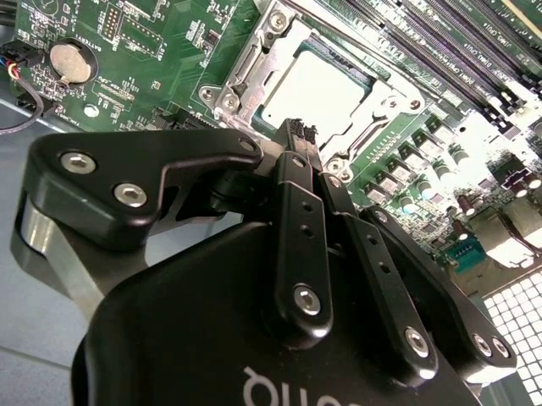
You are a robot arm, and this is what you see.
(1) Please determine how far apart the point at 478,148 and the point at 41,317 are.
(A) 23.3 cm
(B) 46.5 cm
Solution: (A)
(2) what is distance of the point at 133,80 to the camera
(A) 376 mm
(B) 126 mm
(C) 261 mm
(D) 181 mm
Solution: (D)
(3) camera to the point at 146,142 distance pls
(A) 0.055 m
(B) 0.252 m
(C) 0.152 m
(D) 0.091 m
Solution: (D)
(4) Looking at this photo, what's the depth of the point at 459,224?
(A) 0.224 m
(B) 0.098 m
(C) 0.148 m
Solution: (A)
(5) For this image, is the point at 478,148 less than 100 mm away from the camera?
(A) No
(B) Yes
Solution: (A)
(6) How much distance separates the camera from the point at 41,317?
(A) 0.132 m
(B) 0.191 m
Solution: (A)
